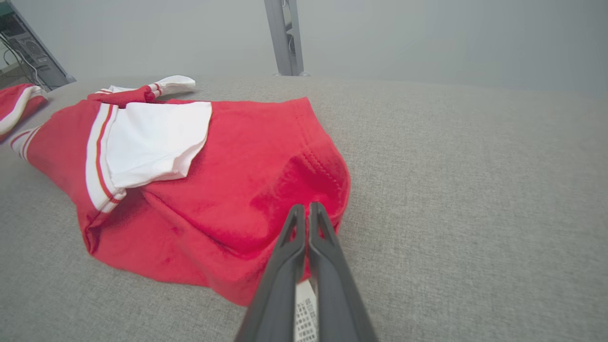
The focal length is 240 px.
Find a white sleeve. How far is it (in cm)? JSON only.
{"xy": [157, 138], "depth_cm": 20.1}
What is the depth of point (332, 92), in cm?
28.7
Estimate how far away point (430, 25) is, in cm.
45.0
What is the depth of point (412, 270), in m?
0.14
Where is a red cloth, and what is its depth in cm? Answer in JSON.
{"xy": [188, 232], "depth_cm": 15.1}
